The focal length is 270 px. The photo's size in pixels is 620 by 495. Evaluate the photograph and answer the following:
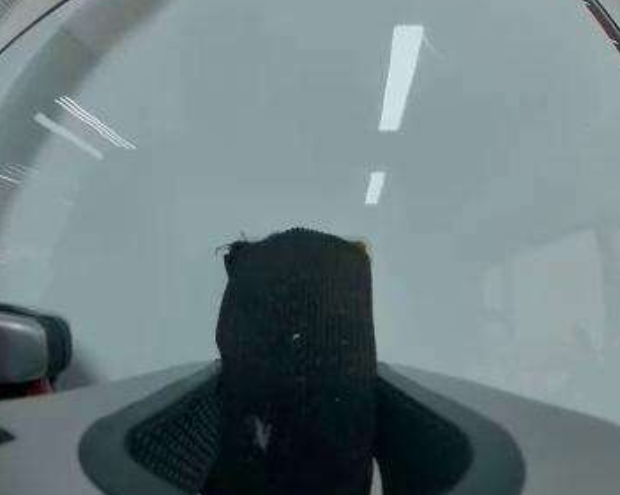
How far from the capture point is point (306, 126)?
228 millimetres

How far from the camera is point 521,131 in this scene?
0.20 m

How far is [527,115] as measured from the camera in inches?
7.97

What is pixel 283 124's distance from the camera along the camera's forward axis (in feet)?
0.76

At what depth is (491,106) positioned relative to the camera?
0.681ft

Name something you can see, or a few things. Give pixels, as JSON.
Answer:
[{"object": "eraser", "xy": [294, 329]}]

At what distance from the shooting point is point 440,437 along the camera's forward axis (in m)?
0.06

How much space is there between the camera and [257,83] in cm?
23.5

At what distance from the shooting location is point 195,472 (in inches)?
2.73

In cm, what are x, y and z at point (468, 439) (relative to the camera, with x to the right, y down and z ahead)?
(4.3, 5.2, 5.8)
